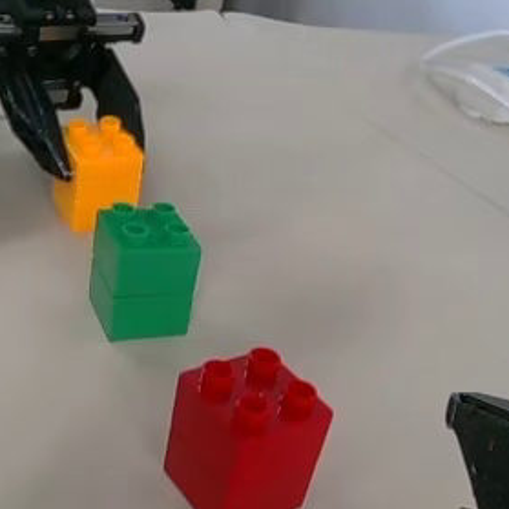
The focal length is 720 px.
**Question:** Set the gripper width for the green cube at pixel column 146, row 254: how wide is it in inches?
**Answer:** The width of the green cube at pixel column 146, row 254 is 1.6 inches.

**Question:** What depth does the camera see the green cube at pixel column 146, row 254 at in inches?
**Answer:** The green cube at pixel column 146, row 254 has a depth from the camera of 9.8 inches.

